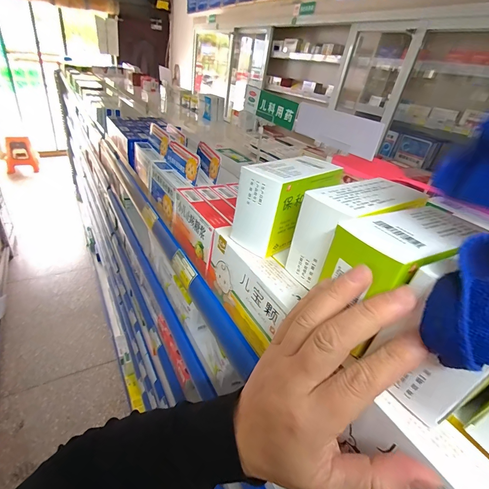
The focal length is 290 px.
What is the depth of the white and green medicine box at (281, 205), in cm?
34.1
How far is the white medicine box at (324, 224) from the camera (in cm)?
28.8
